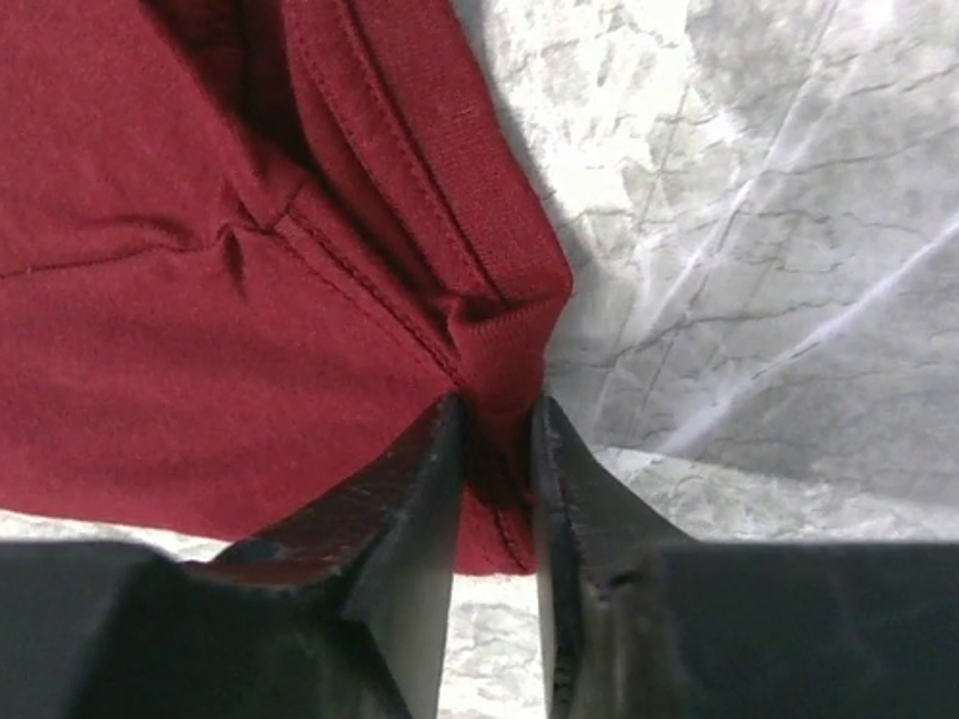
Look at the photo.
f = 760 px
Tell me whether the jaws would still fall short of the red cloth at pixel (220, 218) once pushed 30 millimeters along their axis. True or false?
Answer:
false
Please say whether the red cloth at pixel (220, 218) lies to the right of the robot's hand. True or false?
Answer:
false
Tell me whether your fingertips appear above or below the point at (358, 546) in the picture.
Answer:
above
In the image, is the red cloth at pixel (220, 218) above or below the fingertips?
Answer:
above
